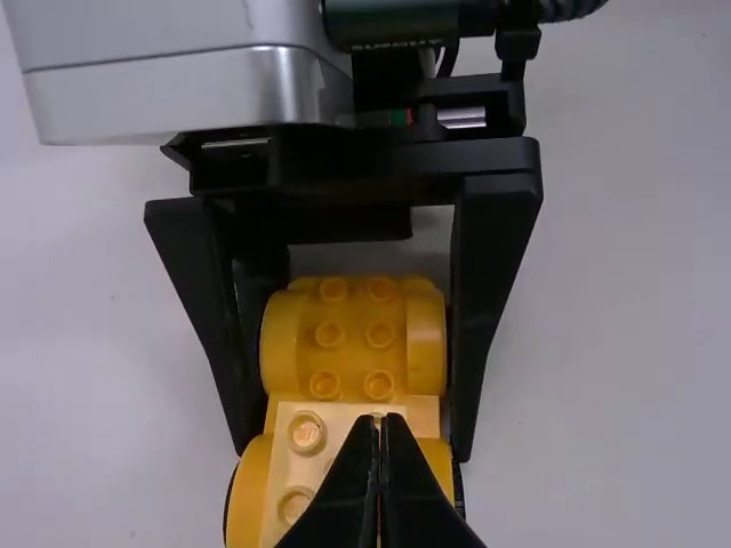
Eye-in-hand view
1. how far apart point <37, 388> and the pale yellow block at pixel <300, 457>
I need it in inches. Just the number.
4.7
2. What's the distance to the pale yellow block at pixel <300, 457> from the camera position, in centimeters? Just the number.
10.3
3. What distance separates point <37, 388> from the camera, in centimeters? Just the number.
16.0
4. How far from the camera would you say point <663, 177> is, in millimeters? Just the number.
200
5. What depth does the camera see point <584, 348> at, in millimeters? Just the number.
157
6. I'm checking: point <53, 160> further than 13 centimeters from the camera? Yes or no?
Yes.
